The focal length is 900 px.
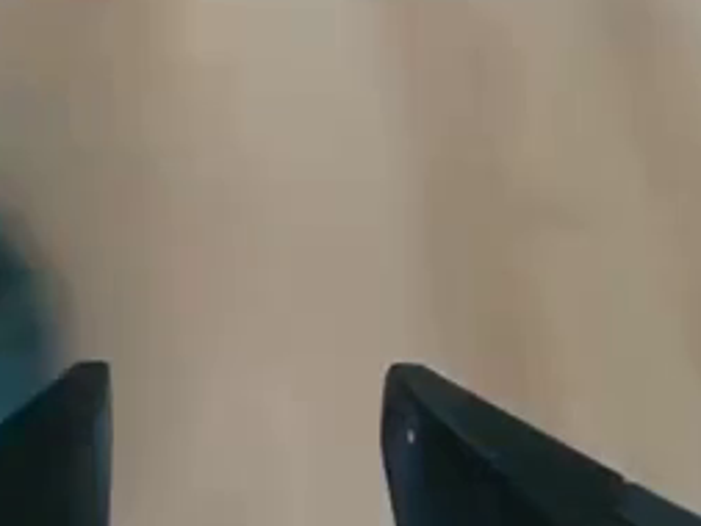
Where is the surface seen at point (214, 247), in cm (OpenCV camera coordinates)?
(-6.0, -0.7, 39.0)

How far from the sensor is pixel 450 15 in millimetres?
455

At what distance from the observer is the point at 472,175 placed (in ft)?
1.368

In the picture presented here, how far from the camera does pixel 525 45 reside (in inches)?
17.71

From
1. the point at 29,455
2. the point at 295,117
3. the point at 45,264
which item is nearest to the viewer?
the point at 29,455

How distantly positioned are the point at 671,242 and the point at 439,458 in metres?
0.344

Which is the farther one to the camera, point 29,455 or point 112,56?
point 112,56

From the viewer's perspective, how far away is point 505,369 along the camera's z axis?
380 millimetres

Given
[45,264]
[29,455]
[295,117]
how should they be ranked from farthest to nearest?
[295,117] → [45,264] → [29,455]

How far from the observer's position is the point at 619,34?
45.7cm

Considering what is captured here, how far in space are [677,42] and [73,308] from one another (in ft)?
0.999

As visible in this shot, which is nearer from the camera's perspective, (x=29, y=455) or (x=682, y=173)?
(x=29, y=455)

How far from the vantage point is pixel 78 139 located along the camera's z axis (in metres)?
0.405

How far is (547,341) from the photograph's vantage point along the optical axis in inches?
15.25

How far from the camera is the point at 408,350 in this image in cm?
37.9

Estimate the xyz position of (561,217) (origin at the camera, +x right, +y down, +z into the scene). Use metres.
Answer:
(0.087, -0.019, 0.412)

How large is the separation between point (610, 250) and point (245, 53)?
18.6 cm

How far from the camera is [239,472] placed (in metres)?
0.349

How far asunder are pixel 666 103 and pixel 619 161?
39 mm

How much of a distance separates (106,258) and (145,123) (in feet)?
0.236

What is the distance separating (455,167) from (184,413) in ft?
0.537

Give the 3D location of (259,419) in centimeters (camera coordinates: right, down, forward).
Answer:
(-3.8, 6.3, 36.0)
